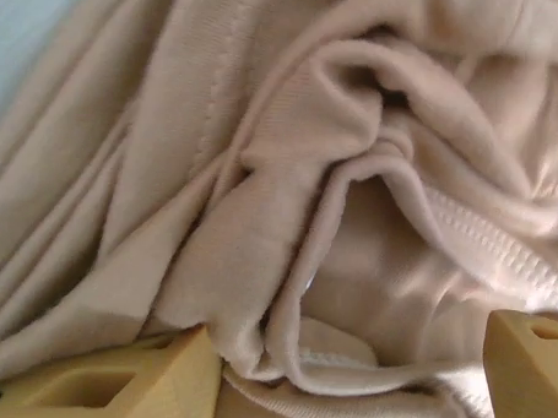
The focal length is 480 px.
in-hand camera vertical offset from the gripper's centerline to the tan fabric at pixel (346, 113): 4.0 cm up
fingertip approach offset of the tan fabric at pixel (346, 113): 1.5 cm
